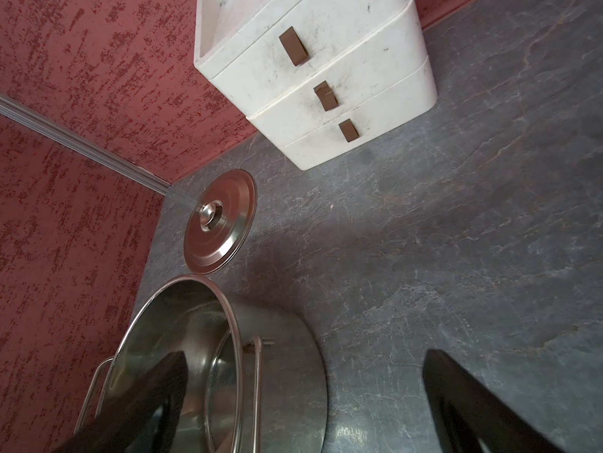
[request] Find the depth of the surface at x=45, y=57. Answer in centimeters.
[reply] 54.1
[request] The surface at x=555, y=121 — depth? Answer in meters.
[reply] 0.297
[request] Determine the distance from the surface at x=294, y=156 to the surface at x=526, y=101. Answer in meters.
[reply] 0.340
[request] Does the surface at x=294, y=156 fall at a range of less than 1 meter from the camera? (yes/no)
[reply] Yes
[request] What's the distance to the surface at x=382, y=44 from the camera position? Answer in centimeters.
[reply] 31.2
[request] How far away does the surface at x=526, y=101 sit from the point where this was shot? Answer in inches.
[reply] 12.7
